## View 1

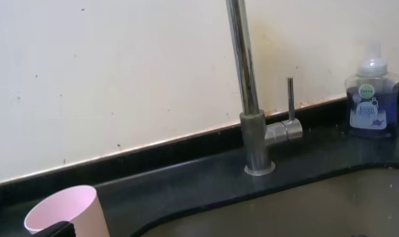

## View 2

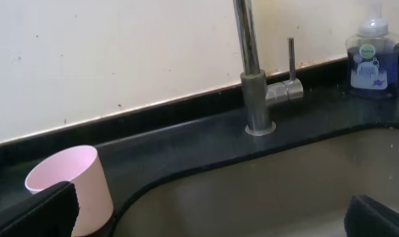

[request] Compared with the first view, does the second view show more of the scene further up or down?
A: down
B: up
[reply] A
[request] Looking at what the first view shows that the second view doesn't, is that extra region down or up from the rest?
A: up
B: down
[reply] A
